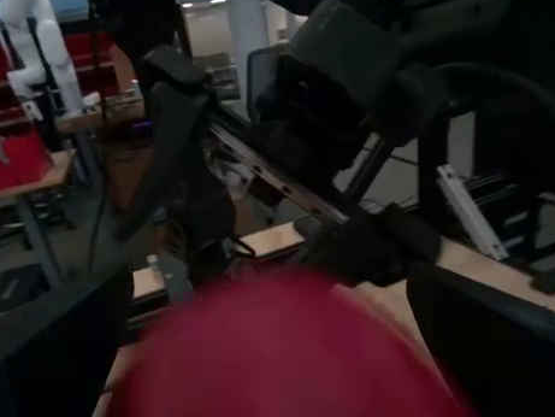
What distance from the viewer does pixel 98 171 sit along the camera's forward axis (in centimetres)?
229.2

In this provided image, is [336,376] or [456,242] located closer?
[336,376]

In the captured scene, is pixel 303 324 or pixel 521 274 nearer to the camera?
pixel 303 324

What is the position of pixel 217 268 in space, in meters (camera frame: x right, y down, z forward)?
(-0.079, 0.078, 0.504)

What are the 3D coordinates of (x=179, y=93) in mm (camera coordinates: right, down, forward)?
(-50, -59, 196)

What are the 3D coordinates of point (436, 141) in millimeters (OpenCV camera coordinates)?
(234, -99, 601)

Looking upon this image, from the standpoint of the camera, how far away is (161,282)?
0.592m

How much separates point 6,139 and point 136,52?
165.9 cm

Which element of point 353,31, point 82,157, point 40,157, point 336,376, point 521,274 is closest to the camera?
point 336,376

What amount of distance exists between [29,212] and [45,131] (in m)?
0.456

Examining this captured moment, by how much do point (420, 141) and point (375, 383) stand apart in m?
0.585

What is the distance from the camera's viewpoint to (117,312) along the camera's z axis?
9.0 centimetres

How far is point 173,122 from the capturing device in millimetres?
196

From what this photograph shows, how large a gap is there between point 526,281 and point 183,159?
48.2cm

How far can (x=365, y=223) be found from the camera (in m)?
0.196

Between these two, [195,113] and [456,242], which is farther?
[456,242]

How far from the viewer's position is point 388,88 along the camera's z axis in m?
0.167

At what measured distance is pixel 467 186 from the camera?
0.735m

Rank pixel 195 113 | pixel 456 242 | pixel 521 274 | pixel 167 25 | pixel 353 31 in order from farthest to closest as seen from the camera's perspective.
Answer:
1. pixel 456 242
2. pixel 521 274
3. pixel 167 25
4. pixel 195 113
5. pixel 353 31

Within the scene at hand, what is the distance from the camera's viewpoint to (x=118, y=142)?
2271 millimetres

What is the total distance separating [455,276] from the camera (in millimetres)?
97

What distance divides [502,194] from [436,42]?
573 mm

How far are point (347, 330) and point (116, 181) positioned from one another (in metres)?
2.490
